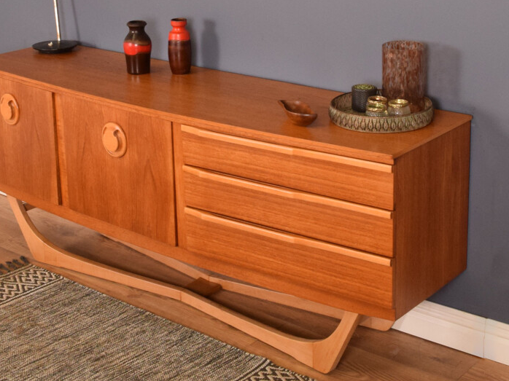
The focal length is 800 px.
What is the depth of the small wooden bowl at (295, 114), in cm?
215.8
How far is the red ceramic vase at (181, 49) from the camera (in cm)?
264.1
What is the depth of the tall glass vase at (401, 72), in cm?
215.0
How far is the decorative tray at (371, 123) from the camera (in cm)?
205.7
